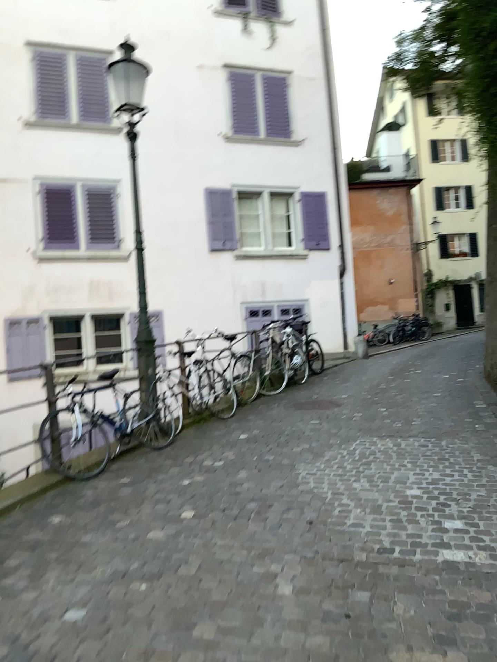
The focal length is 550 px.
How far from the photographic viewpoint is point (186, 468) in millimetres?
4586

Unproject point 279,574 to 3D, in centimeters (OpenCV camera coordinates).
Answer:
(16, 123, 273)

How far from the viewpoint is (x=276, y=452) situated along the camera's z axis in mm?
4859

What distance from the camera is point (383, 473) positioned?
163 inches

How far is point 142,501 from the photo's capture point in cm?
386

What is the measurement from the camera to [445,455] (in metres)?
4.49

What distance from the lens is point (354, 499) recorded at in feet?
12.1

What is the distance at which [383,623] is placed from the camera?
2.29 m

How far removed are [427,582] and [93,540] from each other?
6.11 ft

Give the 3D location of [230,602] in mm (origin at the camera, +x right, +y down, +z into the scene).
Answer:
(-76, 1254, 2488)

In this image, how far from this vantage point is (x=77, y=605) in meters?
2.53

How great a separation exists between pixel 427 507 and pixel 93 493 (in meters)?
2.34

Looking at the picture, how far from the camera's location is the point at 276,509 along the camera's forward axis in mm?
3578

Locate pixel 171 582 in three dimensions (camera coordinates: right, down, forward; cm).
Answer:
(-37, 126, 270)

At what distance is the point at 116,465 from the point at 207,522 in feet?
5.20
